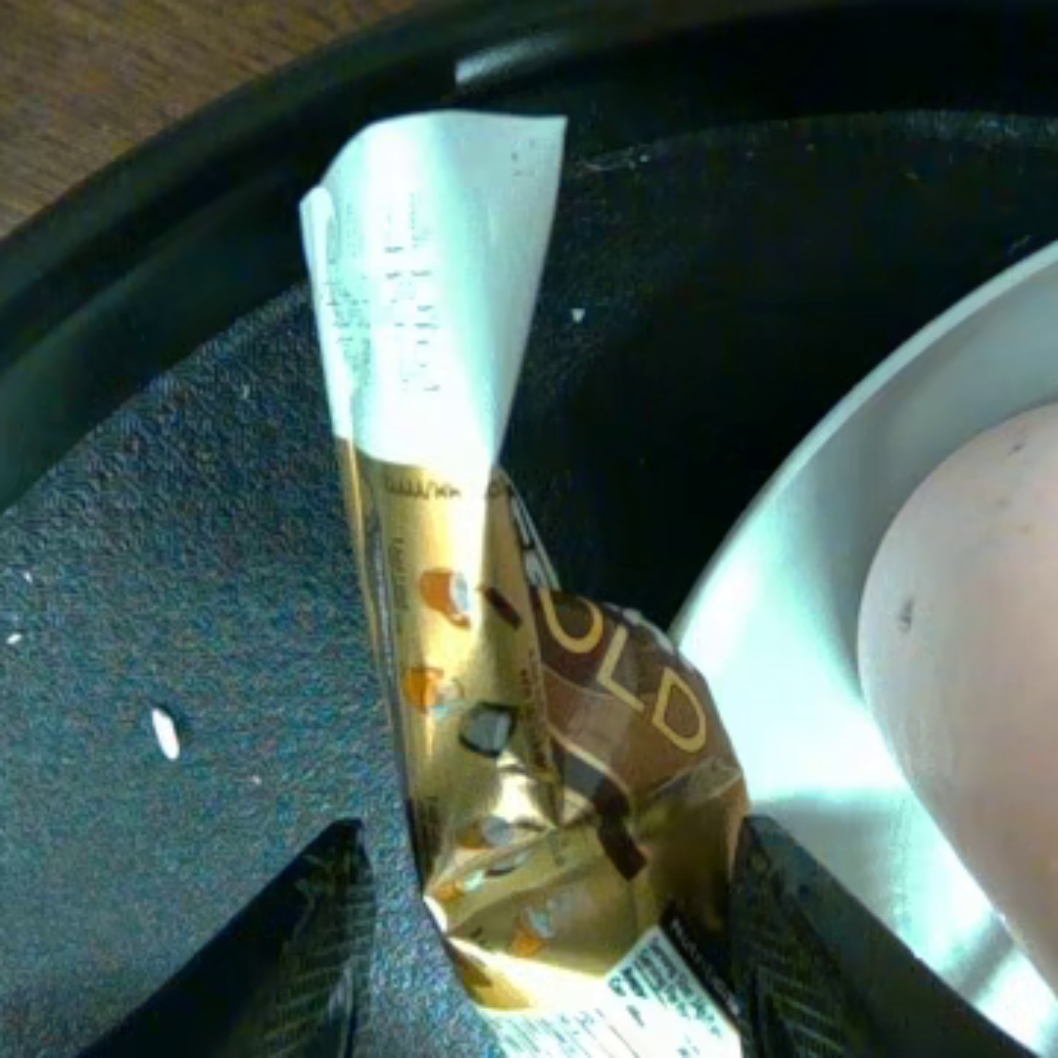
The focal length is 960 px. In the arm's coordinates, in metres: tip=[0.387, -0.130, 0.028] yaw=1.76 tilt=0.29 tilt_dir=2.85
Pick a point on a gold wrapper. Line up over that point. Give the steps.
Gold wrapper: pixel (568, 753)
Going straight down, the gripper lands at: (551, 868)
Error right in the image ≈ 0.000 m
Error up in the image ≈ 0.016 m
Image right, in the arm's axes = (cos(yaw), sin(yaw)) = (cos(1.76), sin(1.76)) = (-0.188, 0.982)
Image up, in the arm's axes = (-sin(yaw), cos(yaw)) = (-0.982, -0.188)
Move = error right × image right + error up × image up = 0.000 × (-0.188, 0.982) + 0.016 × (-0.982, -0.188) = (-0.016, -0.003) m
Goal = tip + move = (0.387, -0.130) + (-0.016, -0.003) = (0.371, -0.133) m
Length of the move = √((-0.016)² + (-0.003)²) = 0.016 m
Lined up before the move (within 0.02 m)? 0.016 < 0.02, so yes
